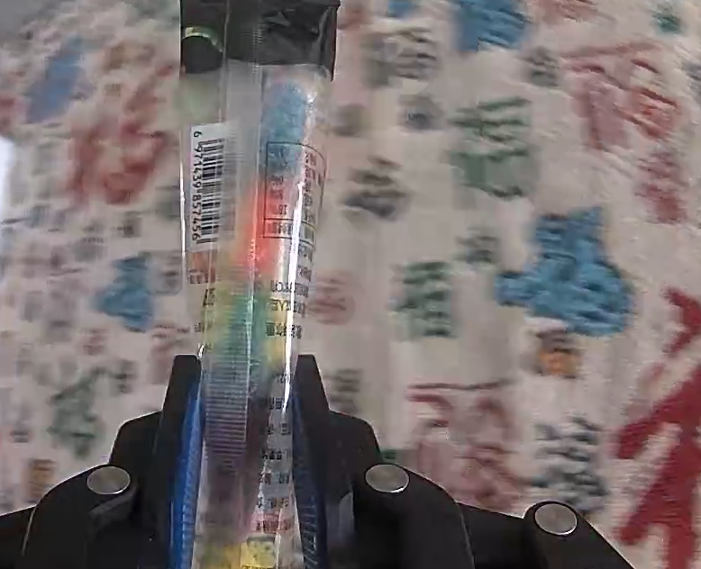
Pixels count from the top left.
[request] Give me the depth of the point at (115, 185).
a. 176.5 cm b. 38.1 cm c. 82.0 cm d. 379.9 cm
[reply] b.
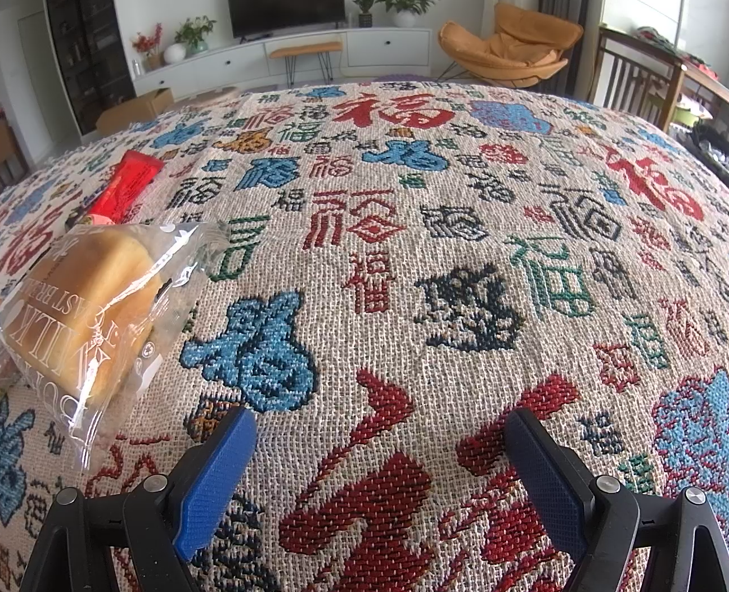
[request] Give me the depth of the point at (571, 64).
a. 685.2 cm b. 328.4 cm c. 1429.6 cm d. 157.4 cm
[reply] d.
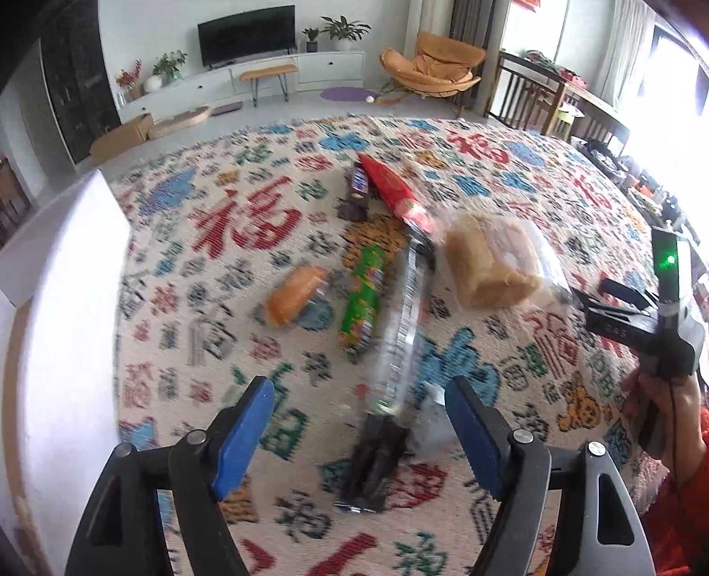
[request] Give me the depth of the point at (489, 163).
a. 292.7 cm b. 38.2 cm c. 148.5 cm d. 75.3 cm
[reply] b.
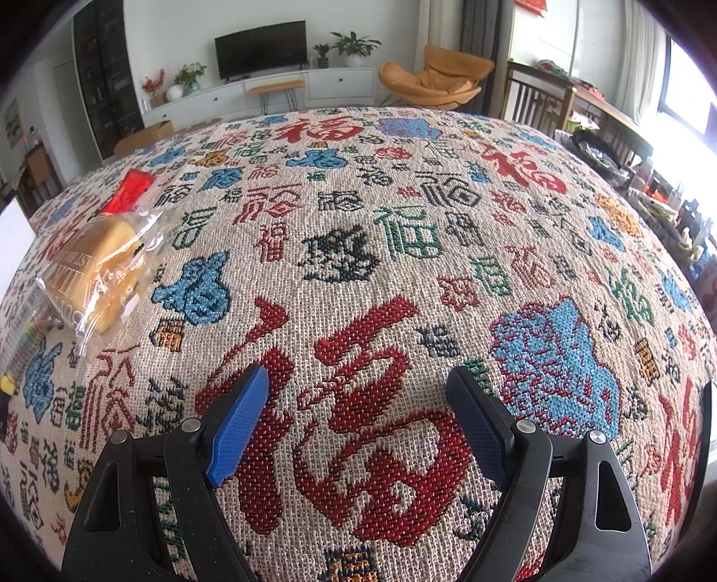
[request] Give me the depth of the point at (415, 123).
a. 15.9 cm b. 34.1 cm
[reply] b.
